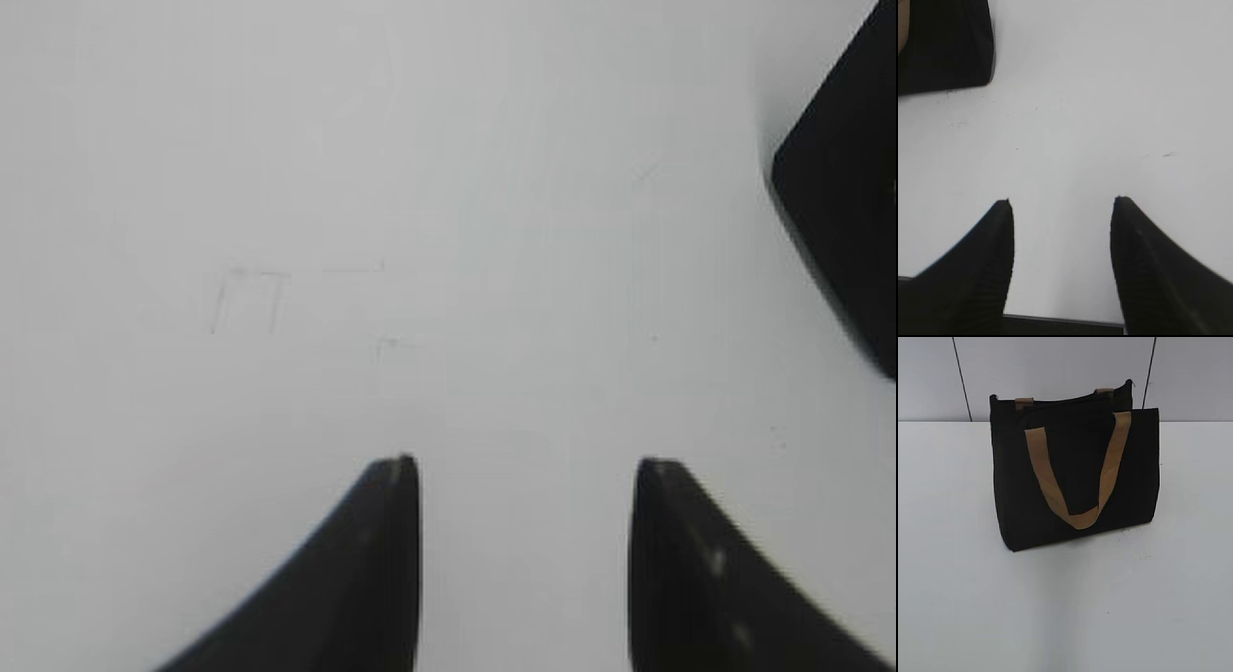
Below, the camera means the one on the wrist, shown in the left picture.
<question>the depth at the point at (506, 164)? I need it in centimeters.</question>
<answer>Depth: 53.3 centimeters.</answer>
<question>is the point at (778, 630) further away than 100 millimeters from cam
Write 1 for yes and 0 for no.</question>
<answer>0</answer>
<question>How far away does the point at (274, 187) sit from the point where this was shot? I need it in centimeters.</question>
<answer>Its depth is about 50.9 centimeters.</answer>
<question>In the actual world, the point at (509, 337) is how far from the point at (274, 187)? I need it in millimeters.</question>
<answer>They're about 155 millimeters apart.</answer>
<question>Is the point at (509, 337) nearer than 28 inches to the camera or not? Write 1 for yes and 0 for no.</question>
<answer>1</answer>
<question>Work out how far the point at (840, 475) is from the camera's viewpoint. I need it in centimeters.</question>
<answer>Around 41.4 centimeters.</answer>
